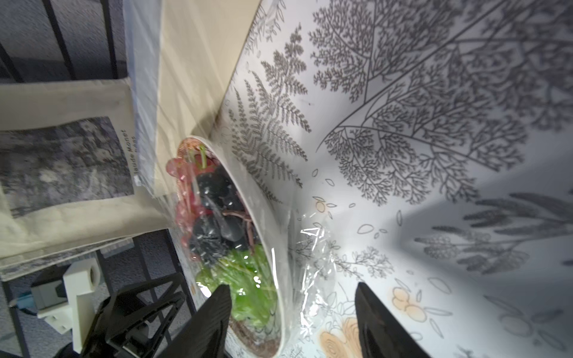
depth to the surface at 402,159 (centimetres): 9.1
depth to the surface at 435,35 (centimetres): 7.3
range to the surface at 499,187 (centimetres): 7.0
